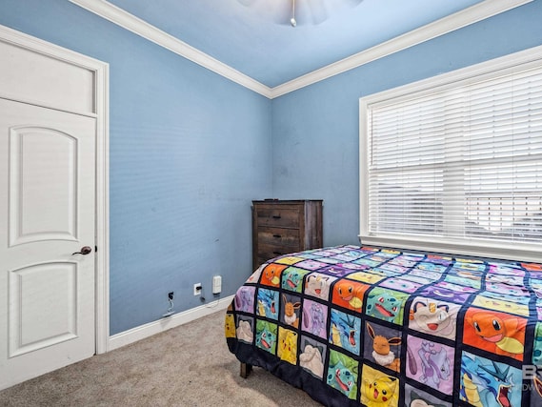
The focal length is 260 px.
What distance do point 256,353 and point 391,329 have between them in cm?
92

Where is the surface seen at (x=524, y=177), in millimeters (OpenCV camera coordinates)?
(1890, -190, 1889)

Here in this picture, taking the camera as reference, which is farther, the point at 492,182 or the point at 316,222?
the point at 316,222

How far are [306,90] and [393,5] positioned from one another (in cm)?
133

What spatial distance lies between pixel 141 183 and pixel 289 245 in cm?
156

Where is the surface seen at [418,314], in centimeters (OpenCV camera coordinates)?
(65, 49, 113)

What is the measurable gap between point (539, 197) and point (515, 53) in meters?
1.08

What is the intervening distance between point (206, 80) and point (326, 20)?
4.48 feet

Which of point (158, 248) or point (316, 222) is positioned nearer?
point (158, 248)

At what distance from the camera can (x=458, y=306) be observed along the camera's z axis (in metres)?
1.07

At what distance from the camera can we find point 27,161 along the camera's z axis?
5.99 ft

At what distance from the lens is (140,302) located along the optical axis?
2365 millimetres

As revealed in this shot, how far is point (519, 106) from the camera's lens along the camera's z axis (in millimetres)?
1903

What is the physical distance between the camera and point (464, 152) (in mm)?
2154

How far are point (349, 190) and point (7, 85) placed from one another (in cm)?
284

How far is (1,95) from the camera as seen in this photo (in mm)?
1720

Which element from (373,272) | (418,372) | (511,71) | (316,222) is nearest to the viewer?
(418,372)

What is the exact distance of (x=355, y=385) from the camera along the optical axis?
50.0 inches

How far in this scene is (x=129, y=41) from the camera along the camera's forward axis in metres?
2.29

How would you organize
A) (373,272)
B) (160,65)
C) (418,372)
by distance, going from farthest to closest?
1. (160,65)
2. (373,272)
3. (418,372)

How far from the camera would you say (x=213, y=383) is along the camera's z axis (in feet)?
5.70

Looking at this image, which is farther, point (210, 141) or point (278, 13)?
point (210, 141)

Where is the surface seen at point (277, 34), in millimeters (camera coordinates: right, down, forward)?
(66, -1554, 2432)
